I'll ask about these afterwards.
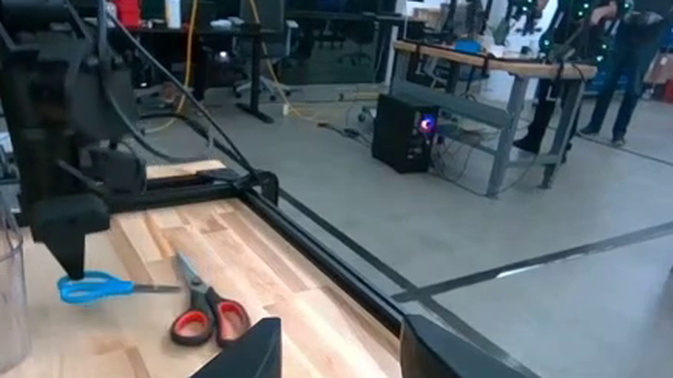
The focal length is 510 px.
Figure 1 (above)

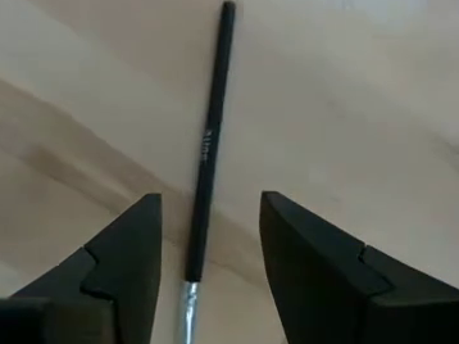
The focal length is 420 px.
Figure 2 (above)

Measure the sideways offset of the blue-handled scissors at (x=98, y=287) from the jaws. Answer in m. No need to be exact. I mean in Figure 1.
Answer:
left 0.21
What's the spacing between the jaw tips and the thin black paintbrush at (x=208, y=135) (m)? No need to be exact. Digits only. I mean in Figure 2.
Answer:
0.05
